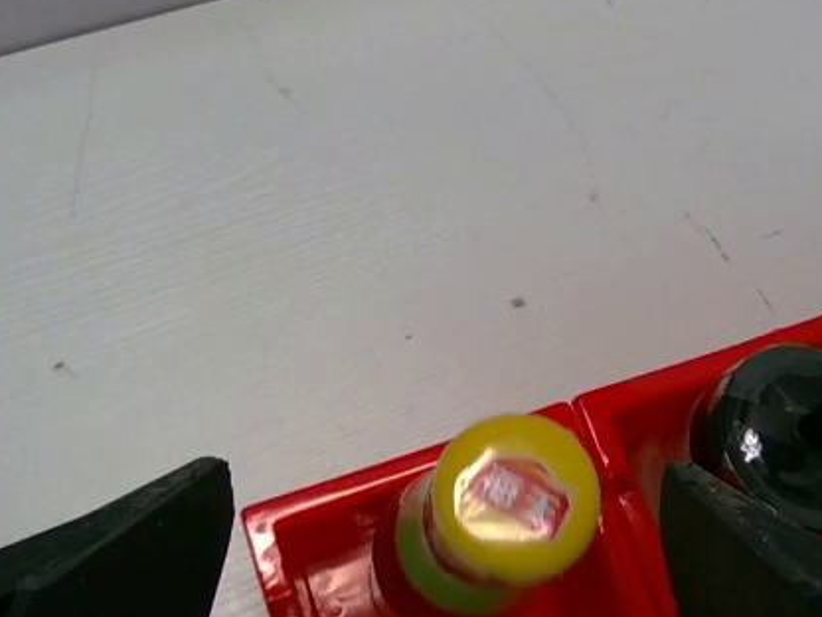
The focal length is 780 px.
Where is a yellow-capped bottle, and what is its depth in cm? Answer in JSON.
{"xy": [498, 521], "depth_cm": 14.4}
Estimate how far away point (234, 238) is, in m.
0.363
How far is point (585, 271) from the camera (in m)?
0.381
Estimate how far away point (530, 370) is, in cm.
36.1
